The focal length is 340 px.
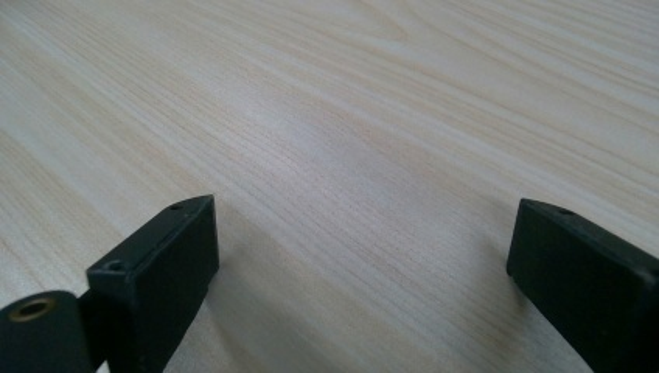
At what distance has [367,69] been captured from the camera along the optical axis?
13.9cm

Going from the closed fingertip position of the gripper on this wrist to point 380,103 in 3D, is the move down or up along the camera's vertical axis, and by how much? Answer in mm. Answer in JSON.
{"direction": "up", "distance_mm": 39}

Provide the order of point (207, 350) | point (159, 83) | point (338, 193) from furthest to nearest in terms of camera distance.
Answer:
point (159, 83) → point (338, 193) → point (207, 350)

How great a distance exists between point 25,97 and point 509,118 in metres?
0.19

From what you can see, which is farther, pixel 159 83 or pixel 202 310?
pixel 159 83

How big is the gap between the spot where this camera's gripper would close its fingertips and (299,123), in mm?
38

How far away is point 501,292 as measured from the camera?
3.80 inches

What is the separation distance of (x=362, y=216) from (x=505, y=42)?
0.11 m

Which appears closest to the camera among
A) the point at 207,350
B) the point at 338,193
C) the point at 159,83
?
the point at 207,350

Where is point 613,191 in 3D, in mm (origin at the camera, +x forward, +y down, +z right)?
(112, 2, 95)

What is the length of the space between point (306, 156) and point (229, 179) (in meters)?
0.03

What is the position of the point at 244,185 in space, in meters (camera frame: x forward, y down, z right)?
(0.113, 0.000, -0.028)

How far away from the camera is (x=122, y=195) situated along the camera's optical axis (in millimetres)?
111

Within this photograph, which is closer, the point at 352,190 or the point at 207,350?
the point at 207,350

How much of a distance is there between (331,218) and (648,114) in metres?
0.13

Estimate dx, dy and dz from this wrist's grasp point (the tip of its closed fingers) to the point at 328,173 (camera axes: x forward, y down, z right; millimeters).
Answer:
(3, -11, -9)

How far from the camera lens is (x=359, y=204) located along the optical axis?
110mm

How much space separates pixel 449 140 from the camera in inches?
4.80

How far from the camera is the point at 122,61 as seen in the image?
0.464 feet

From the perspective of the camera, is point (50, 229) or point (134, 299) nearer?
point (134, 299)

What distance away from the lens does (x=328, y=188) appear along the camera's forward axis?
0.11m

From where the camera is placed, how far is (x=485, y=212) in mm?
109

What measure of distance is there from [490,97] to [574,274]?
0.279 ft

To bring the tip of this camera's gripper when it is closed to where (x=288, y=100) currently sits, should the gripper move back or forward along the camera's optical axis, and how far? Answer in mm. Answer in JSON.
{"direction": "forward", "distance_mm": 18}

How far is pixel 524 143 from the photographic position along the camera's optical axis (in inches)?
4.78

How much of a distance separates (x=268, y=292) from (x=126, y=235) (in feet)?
0.16

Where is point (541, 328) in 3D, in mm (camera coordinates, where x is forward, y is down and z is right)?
(92, 39, 58)
